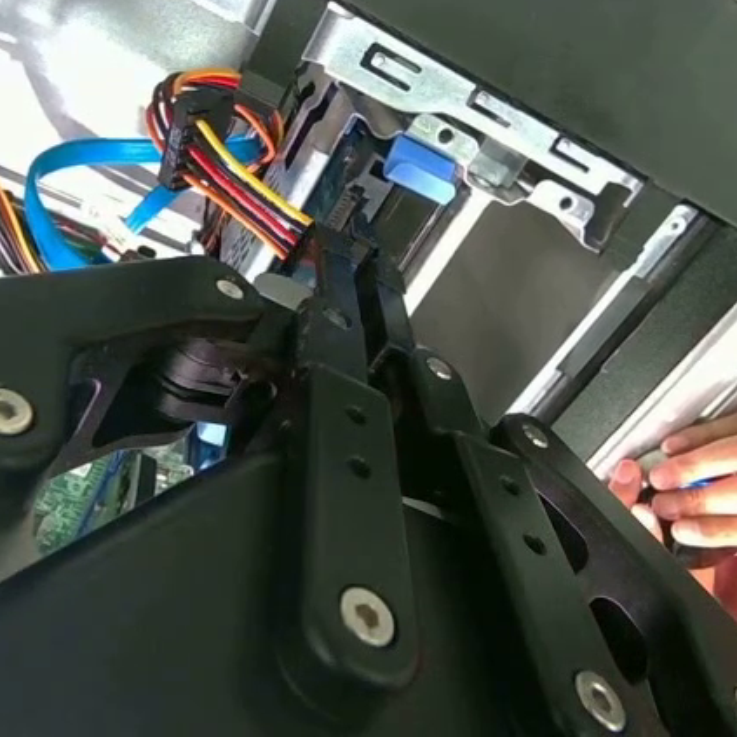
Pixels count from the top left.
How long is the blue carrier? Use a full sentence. The estimated length of the blue carrier is 0.7 in.
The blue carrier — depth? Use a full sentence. The camera sees the blue carrier at a depth of 6.1 in.
